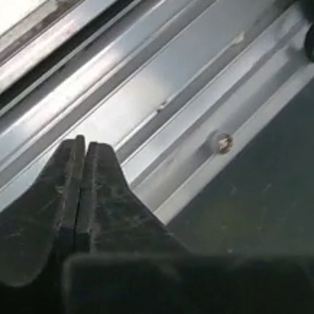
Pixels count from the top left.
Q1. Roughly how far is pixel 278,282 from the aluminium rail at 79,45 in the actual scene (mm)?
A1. 208 millimetres

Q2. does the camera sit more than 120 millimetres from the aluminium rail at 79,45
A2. Yep

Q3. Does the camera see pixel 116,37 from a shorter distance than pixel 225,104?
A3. Yep

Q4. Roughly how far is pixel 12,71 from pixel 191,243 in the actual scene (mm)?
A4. 123 millimetres

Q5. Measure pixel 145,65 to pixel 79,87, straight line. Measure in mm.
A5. 33 millimetres

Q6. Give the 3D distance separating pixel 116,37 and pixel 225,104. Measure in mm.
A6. 68 millimetres

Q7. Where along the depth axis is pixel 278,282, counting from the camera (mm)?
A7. 35 millimetres

